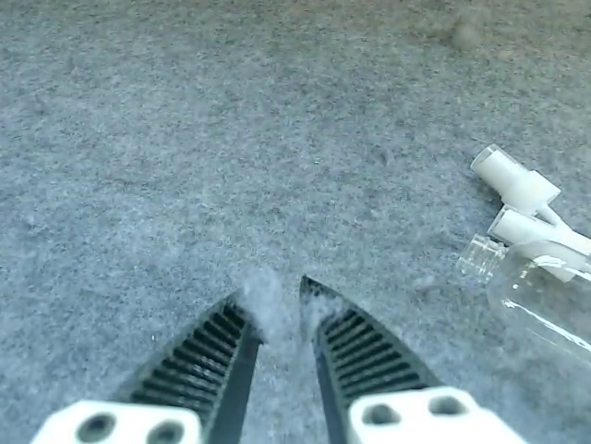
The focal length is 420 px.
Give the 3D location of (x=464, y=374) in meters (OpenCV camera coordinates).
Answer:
(0.071, 0.065, 0.177)

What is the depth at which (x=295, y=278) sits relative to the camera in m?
0.20

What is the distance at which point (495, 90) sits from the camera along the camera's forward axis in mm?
278

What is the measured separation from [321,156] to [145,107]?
118 millimetres

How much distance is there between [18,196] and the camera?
0.23 m

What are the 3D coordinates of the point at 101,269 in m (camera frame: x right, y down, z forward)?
(-0.094, 0.024, 0.202)

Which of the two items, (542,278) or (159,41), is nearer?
(542,278)

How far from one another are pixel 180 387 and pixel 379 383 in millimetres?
41

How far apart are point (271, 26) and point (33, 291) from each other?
0.24m

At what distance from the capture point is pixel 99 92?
0.896 feet

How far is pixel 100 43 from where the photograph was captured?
0.989ft

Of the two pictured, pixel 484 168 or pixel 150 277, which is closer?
pixel 150 277

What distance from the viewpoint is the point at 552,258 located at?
0.674 feet

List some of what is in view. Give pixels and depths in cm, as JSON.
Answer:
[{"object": "bare bottle", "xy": [545, 298], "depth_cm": 19.6}, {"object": "grey carpet", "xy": [185, 120], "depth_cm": 25.9}]

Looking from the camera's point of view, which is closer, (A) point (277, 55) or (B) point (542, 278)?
(B) point (542, 278)

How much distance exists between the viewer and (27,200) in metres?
0.23

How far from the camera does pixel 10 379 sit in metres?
0.17

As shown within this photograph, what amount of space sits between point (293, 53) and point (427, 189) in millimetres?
143
